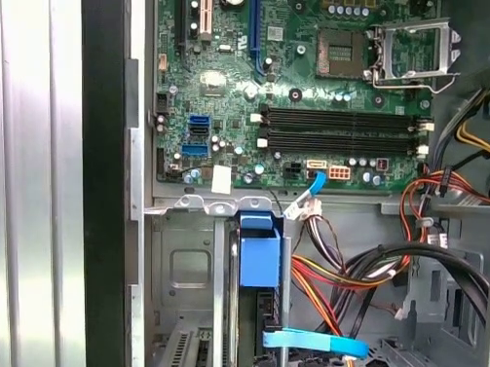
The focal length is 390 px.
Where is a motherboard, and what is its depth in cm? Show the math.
Location: (267, 95)
Opposite edges: (155, 85), (431, 97)
Span in the image = √((431 - 155)² + (97 - 85)²) = 276 px
Physical span ≈ 25.0 cm
Depth = focal length × physical span / span in the image = 390 × 25.0 / 276 = 35.3 cm
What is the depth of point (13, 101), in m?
0.342
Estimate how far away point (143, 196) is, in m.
0.193
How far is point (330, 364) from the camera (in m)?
0.322
